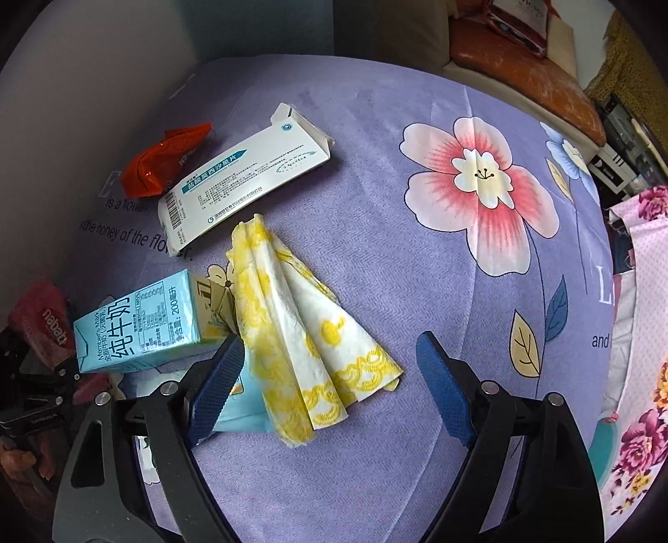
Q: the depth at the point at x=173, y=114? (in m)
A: 0.24
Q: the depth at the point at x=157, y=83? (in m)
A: 0.24
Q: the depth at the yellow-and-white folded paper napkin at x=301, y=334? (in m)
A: 0.13
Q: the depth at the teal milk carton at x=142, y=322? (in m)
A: 0.11
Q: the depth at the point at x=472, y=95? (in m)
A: 0.22
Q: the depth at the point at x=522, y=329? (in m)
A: 0.14
